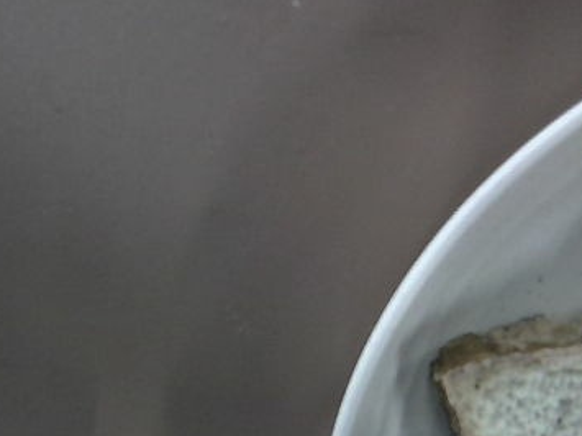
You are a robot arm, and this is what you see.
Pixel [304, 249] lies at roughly six inches from the camera.
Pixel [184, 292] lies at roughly six inches from the camera.
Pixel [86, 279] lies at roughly six inches from the camera.
